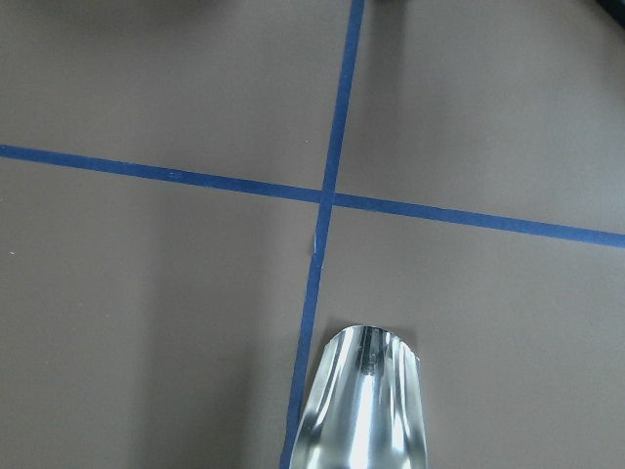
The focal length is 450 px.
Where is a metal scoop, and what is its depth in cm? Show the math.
Position in the image: (361, 422)
Edges: (309, 397), (420, 397)
Span in the image = 420 − 309 = 111 px
Actual span ≈ 8.3 cm
Distance = focal length × actual span ÷ span in the image = 450 × 8.3 ÷ 111 = 33.6 cm
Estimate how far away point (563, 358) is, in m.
0.348
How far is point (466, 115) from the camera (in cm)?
34.4
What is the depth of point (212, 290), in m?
0.354
